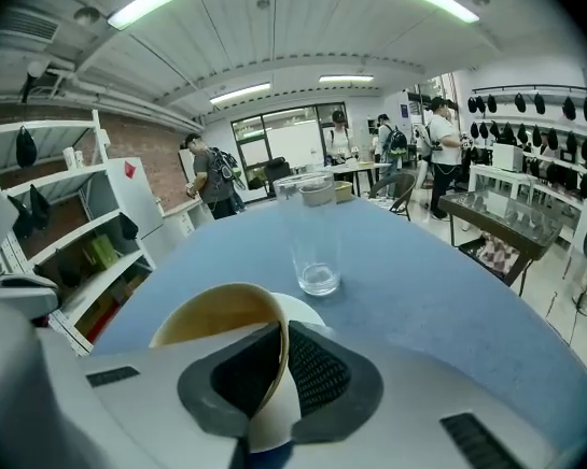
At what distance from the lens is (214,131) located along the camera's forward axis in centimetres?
395.7

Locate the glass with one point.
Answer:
[315, 246]

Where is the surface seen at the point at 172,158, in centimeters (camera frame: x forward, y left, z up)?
(289.0, 261.3, 170.7)

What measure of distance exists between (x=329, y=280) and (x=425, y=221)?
8.482 ft

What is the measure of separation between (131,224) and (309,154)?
4.75 m

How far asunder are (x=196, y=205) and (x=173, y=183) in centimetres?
87.1

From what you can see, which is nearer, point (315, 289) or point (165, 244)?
point (315, 289)

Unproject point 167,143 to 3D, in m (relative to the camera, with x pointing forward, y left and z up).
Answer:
(2.725, 2.686, 2.018)

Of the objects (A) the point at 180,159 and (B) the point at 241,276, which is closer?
(B) the point at 241,276

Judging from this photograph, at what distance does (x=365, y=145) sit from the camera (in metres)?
4.31

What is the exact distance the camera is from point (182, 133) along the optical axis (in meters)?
3.38

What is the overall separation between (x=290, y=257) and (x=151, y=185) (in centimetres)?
320.9

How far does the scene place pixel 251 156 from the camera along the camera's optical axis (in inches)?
179.96

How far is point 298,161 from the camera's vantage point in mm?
4784

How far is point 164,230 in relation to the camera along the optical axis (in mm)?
1651

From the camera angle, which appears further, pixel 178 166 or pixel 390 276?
pixel 178 166

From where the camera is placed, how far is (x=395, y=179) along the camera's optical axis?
4.865ft

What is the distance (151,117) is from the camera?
198.3 cm
